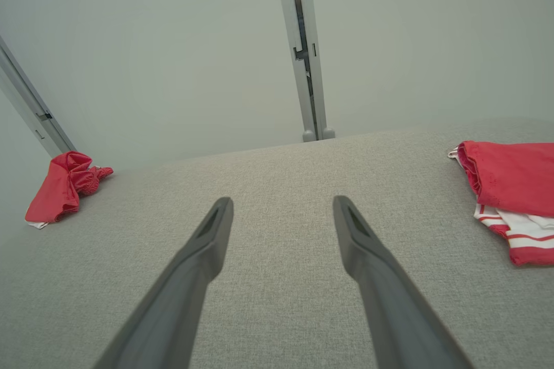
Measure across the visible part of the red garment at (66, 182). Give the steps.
Real span ≈ 17.3 cm
Edge pixels: (31, 222), (89, 157)
Span in the image = √((89 - 31)² + (222 - 157)²) = 87 px
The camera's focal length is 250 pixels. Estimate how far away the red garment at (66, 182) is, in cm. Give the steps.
Depth = focal length · real span / span in the image = 250 · 17.3 / 87 = 49.7 cm
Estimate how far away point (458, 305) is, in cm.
20.8
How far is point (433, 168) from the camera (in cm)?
35.3
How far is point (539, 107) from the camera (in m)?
0.704
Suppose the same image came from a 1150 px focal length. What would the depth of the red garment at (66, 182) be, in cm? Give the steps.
Depth = focal length · real span / span in the image = 1150 · 17.3 / 87 = 228.7 cm
